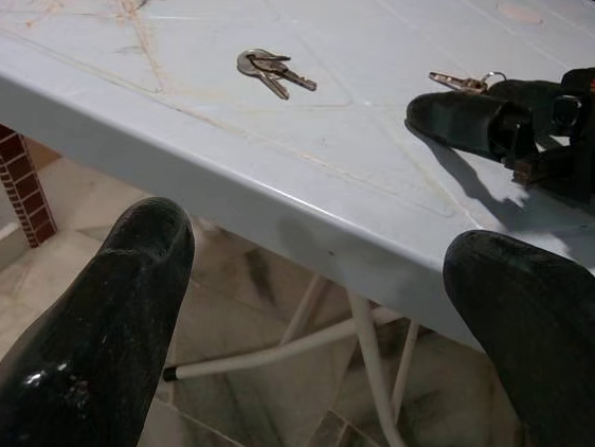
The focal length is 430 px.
A straight line from the surface at (468, 426) to the surface at (404, 218) would be 82.9 cm long.
The range from the camera to the surface at (468, 426) is 86.1 cm.
The surface at (404, 218) appears at a camera distance of 19.9 cm.
The surface at (483, 431) has a depth from the camera of 85.8 cm.
The camera's distance to the surface at (488, 67) is greater than its distance to the surface at (238, 194) by 12.7 cm.
From the look of it, the surface at (216, 381) is 84.8 cm from the camera.
